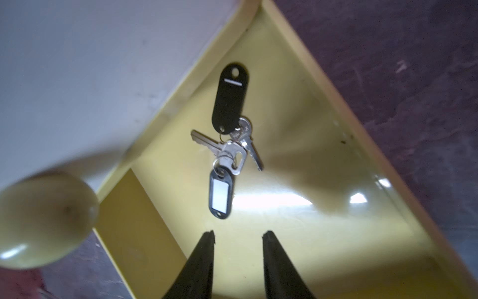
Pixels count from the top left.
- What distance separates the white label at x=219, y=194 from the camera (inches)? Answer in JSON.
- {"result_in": 6.0}
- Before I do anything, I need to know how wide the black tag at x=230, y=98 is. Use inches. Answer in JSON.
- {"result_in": 0.9}
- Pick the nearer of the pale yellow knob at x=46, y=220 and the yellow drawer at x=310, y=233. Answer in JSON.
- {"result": "pale yellow knob"}
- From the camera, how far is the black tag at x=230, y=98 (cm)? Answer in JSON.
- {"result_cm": 12.6}
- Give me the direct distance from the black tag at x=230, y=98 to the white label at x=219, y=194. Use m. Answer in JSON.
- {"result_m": 0.079}
